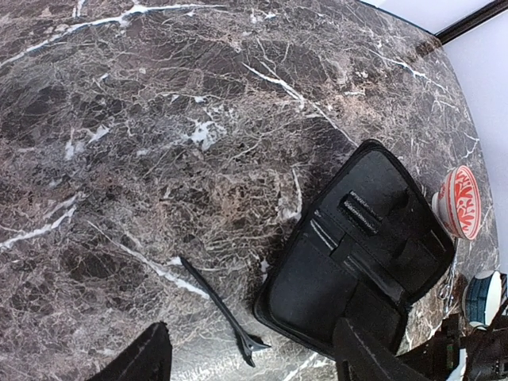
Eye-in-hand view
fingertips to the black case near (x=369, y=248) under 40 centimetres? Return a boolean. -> true
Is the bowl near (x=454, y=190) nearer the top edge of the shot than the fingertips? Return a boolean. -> True.
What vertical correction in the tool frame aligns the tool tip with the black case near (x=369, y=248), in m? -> Move the gripper 0.073 metres down.
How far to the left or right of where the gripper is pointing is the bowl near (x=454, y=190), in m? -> It's 0.283 metres right.
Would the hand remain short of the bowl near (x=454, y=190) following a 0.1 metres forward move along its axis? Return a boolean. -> true
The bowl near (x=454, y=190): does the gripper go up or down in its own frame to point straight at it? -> Go down.
